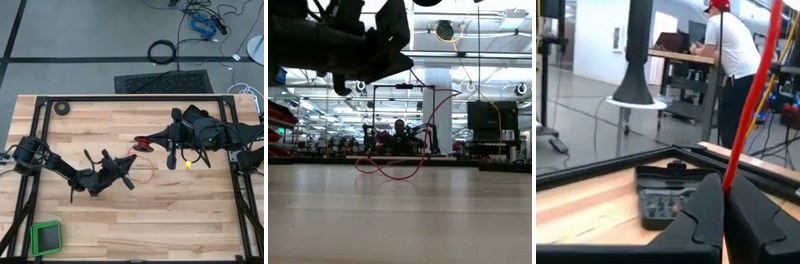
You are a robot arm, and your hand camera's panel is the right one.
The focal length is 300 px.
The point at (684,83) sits 141.1 inches from the camera.
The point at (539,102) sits 139.5 inches from the camera.
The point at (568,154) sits 103.5 inches from the camera.
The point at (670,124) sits 161.6 inches from the camera.
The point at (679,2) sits 194.1 inches from the camera.
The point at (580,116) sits 156.1 inches from the camera.
